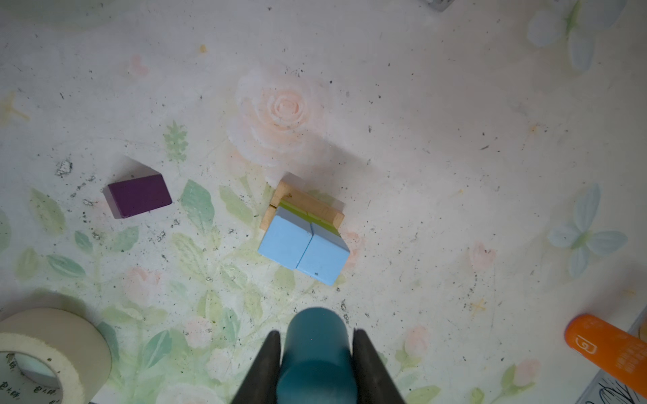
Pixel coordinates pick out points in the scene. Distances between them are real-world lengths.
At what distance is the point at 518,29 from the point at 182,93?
13.32 inches

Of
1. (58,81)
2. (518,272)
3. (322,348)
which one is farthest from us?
(518,272)

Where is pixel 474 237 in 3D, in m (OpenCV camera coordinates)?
(0.191, 0.027, 0.275)

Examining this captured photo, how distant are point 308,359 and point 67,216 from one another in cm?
28.6

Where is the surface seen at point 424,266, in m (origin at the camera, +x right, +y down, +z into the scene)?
(0.131, 0.060, 0.276)

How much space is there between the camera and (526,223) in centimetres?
27.8

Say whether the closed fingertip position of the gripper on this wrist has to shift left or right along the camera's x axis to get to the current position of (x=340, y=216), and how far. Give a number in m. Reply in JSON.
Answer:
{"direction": "right", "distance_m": 0.025}

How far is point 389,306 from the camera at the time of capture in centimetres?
28.3

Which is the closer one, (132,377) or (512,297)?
(132,377)

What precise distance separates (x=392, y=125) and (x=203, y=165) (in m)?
0.198

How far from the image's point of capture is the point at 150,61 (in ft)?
0.670

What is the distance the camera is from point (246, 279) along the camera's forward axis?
10.09 inches

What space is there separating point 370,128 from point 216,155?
15.8 centimetres

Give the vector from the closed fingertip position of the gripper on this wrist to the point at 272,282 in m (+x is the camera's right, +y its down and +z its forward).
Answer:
(-0.050, 0.023, 0.166)

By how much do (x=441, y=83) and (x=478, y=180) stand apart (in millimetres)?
110

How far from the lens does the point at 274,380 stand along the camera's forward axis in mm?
75

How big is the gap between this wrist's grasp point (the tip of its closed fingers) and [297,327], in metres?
0.010

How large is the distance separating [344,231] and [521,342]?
0.992 feet

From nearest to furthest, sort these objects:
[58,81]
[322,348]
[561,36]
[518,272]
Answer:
[322,348]
[58,81]
[561,36]
[518,272]

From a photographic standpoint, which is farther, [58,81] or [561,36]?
[561,36]

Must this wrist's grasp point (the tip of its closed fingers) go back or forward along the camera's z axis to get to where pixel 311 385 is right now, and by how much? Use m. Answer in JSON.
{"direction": "back", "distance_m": 0.017}

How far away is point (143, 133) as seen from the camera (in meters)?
0.215

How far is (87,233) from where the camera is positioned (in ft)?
0.750

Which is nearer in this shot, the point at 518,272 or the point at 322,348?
the point at 322,348

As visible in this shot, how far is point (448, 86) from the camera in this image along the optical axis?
23.5 cm

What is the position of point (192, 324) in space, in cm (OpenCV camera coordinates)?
(-14.2, 11.8, 26.0)

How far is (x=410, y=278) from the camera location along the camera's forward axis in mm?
277
